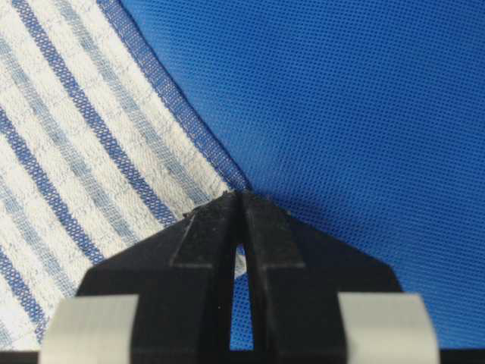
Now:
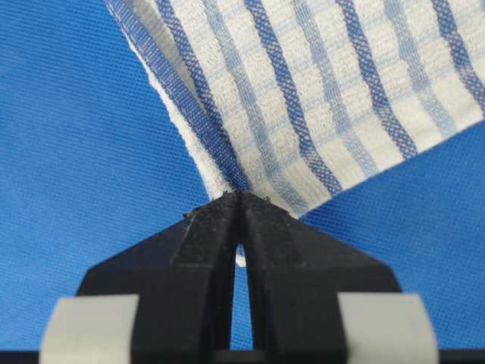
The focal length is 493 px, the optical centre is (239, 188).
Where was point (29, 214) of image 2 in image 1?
out of view
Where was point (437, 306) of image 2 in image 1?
out of view
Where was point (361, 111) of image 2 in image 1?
out of view
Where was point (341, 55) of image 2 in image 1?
out of view
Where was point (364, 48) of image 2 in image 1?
out of view
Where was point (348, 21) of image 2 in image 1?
out of view
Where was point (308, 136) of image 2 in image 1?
out of view
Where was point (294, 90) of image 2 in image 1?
out of view
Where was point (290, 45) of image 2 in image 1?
out of view
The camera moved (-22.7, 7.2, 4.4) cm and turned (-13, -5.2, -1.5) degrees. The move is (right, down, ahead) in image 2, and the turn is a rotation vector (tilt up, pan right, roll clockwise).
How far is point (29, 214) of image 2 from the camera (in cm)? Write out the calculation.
Match in image 1: out of view, so can't triangulate
Depth by eye ~ 18.1 cm
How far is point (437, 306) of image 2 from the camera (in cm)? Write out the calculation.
Match in image 1: out of view, so can't triangulate
Depth by eye ~ 16.6 cm
